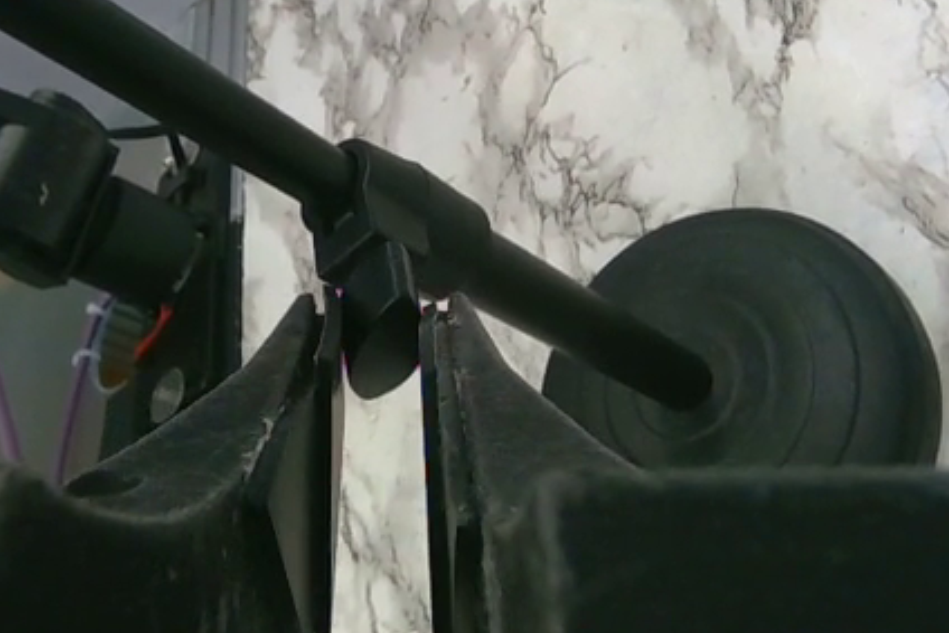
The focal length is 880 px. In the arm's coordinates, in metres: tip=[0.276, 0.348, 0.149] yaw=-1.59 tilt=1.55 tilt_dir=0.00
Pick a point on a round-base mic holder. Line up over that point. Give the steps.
Round-base mic holder: pixel (815, 350)
Spot straight below the gripper: (393, 316)
Error right in the image ≈ 0.032 m
Error up in the image ≈ 0.028 m (measured parallel to the ground, though from here the point appears below the landing spot)
Image right, in the arm's axes = (cos(yaw), sin(yaw)) = (cos(-1.59), sin(-1.59)) = (-0.019, -1.000)
Image up, in the arm's axes = (-sin(yaw), cos(yaw)) = (1.000, -0.019)
Move = error right * image right + error up * image up = 0.032 * (-0.019, -1.000) + 0.028 * (1.000, -0.019) = (0.027, -0.033) m
New position = tip + move = (0.276, 0.348) + (0.027, -0.033) = (0.303, 0.315) m
Length of the move = sqrt(0.027^2 + (-0.033)^2) = 0.043 m
Lined up already (within 0.02 m)? 0.043 >= 0.02, so no
